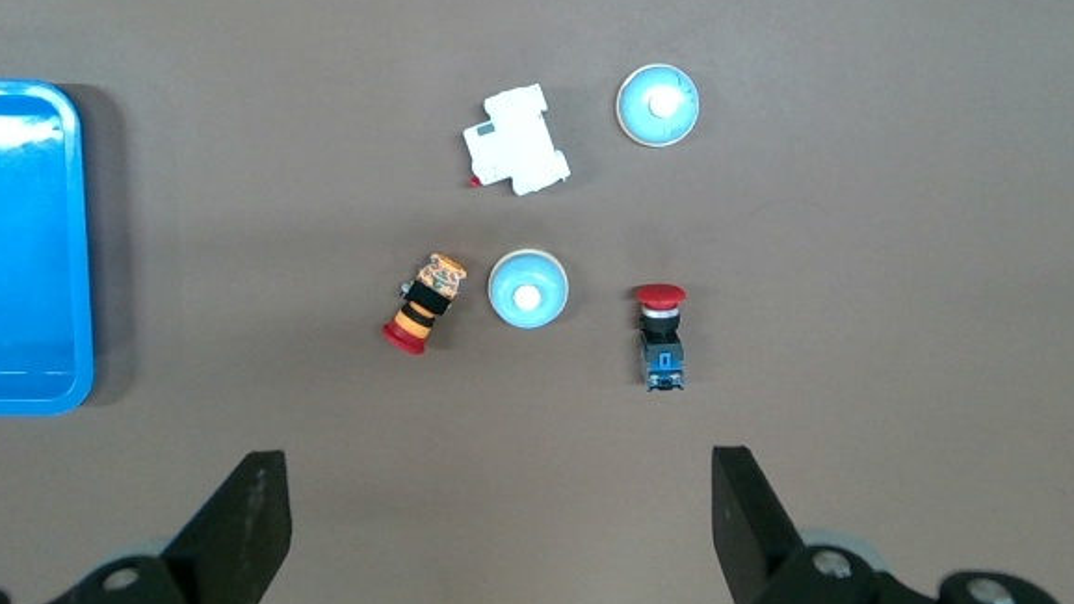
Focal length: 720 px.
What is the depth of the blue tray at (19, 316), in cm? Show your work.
Actual size ≈ 26.2 cm
Edge pixels: (20, 82), (20, 413)
Size in pixels = 413 − 82 = 331 px
Distance = focal length × actual size / size in pixels = 720 × 26.2 / 331 = 57.0 cm
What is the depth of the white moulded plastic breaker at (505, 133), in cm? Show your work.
Actual size ≈ 7.5 cm
Edge pixels: (493, 97), (526, 191)
Size in pixels = √((526 − 493)² + (191 − 97)²) = 100 px
Distance = focal length × actual size / size in pixels = 720 × 7.5 / 100 = 54.0 cm
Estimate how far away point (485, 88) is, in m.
0.571
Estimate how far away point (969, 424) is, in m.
0.597
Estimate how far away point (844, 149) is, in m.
0.575
